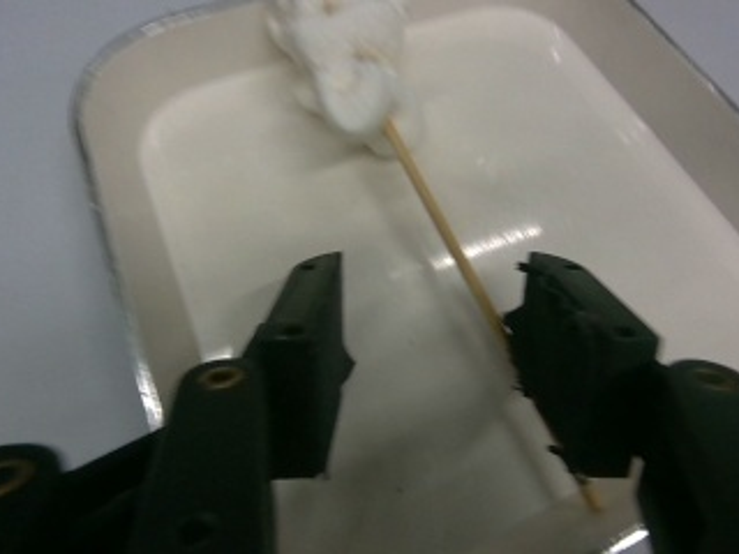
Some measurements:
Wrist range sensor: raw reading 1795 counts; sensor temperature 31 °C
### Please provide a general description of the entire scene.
A dark two-fingered gripper is positioned above a pale, shallow tray with rounded corners, which rests on a light greyish surface. A thin wooden stick lies across the tray, with a soft-looking white mass at its far end. The image is somewhat blurry.

### I'd like the distance from the camera to the thin wooden skewer near x=442, y=218. Use centimeters. Round it. Write numbers in words.
Twelve centimetres

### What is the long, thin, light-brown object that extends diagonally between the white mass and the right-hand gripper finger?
It is a thin wooden stick resembling a skewer.

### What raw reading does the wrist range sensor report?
The wrist range sensor reports a raw reading of 1795 counts.

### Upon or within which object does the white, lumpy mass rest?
In the pale tray.

